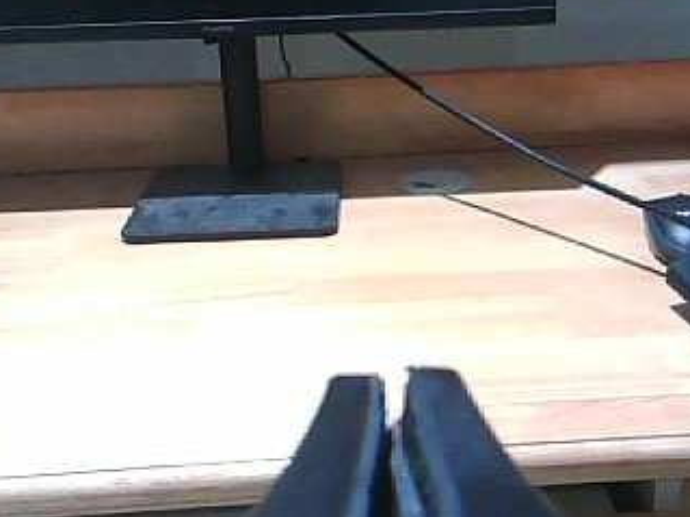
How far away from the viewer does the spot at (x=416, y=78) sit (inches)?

41.1 in

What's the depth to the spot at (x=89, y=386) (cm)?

66.6 cm

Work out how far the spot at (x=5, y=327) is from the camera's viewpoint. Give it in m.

0.743 m

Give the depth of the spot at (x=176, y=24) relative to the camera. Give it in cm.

88.2 cm

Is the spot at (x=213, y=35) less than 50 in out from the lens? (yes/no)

Yes

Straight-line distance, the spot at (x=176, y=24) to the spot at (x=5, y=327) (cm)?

29.1 cm

